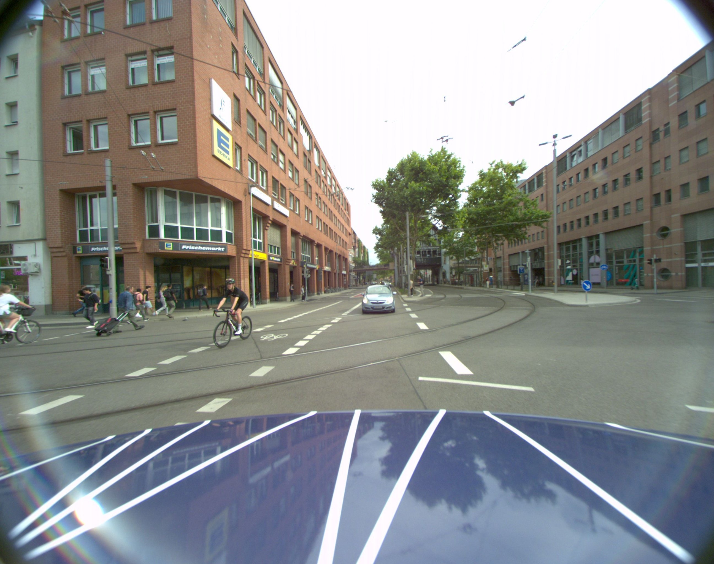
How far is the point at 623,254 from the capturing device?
28586mm

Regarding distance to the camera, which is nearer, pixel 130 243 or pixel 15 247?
pixel 130 243

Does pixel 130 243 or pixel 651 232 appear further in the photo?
pixel 651 232

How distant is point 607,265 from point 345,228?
4353 centimetres

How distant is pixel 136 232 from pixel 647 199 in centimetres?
4375

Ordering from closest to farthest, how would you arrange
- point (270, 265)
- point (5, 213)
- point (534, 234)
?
point (5, 213), point (270, 265), point (534, 234)

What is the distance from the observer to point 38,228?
14.6 metres

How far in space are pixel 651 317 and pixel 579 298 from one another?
844cm

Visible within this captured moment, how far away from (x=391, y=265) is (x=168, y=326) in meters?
62.9

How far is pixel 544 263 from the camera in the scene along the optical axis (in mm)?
43446

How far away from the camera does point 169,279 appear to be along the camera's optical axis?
17435 millimetres

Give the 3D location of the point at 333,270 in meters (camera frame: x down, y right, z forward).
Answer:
(-2.68, -4.56, 45.17)

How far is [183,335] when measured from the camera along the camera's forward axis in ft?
29.8

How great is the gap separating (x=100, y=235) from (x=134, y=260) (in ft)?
11.0

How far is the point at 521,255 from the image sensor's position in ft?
166

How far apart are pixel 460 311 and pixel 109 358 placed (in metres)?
13.6

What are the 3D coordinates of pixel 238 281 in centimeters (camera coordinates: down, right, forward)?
(-26, -821, 1723)

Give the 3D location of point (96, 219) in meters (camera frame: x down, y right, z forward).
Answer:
(-4.38, -17.67, 16.90)

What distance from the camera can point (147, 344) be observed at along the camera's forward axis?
25.1 ft

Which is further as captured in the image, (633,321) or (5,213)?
(5,213)

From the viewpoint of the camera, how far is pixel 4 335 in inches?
274

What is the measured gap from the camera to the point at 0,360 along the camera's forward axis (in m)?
6.43

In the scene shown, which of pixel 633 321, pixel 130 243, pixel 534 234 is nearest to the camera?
pixel 633 321
